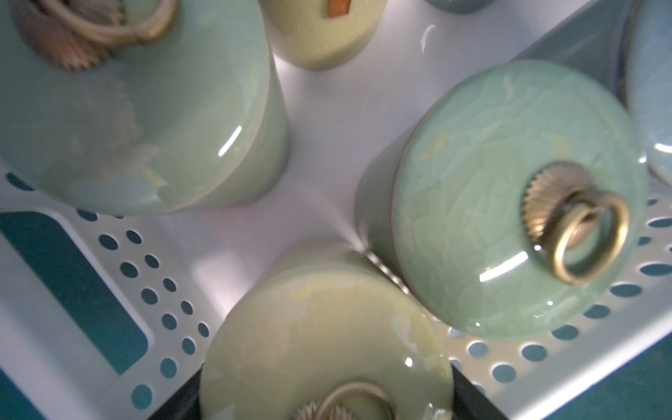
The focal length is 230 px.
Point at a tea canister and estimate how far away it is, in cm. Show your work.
Pixel: (500, 206)
Edge pixels: (431, 108), (604, 291)
Size in the image = sqrt((604 - 431)^2 + (291 - 108)^2) = 252 px
Actual size: about 7.1 cm
Depth = focal length * actual size / size in the image = 230 * 7.1 / 252 = 6.5 cm
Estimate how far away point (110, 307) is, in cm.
14.8
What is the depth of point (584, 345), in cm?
9.0
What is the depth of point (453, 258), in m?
0.065
